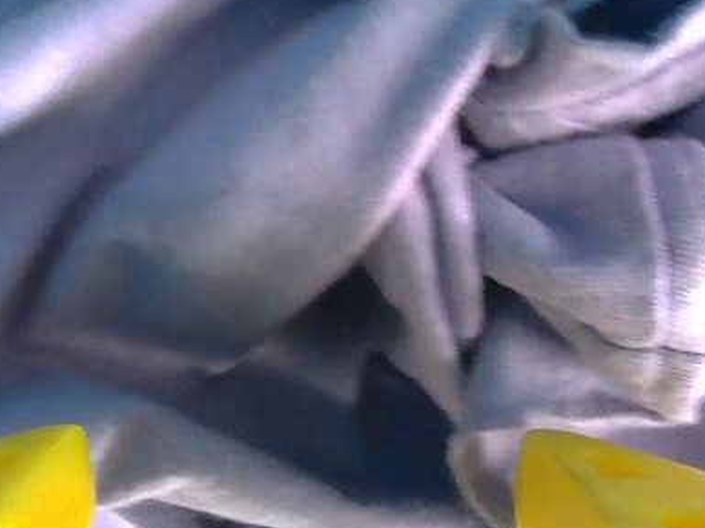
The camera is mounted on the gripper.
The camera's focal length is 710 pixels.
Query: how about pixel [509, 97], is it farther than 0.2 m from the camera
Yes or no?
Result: no
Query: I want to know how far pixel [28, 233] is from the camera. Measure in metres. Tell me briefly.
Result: That's 0.113 m.
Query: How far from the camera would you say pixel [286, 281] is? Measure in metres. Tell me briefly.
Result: Somewhere near 0.109 m.
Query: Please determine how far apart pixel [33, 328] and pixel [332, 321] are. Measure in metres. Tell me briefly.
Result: About 0.051 m apart.
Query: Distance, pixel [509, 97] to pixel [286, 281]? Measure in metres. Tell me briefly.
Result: About 0.043 m.
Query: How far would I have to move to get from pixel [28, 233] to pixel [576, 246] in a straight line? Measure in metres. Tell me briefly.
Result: My estimate is 0.085 m.
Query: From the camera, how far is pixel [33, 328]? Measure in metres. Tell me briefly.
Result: Depth: 0.118 m.
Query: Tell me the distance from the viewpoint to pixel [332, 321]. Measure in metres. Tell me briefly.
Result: Pixel [332, 321] sits about 0.127 m away.
